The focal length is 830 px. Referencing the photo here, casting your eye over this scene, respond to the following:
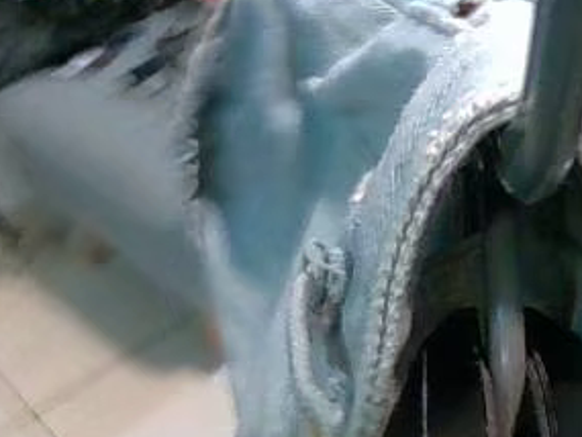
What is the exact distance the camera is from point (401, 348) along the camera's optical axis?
0.088 meters

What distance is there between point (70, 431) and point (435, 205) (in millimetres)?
1142

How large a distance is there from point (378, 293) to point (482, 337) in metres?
0.013

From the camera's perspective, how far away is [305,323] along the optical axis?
10.3 centimetres

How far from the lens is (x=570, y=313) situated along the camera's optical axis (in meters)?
0.090

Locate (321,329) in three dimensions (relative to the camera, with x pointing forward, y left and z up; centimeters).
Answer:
(10.2, -0.4, -1.4)

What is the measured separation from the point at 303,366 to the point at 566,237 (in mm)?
36

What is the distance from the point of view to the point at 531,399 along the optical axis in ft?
0.247

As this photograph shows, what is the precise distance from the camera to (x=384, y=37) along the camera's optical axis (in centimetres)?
13.4

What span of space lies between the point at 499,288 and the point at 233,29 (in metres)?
0.142

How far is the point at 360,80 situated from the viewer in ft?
0.464

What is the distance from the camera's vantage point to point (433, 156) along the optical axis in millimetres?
79

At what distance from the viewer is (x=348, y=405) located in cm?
9.4

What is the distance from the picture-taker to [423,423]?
7.5 centimetres

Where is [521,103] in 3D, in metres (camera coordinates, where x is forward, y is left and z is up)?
(0.075, -0.022, 0.011)

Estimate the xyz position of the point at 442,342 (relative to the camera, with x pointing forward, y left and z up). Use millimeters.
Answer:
(80, -15, -12)
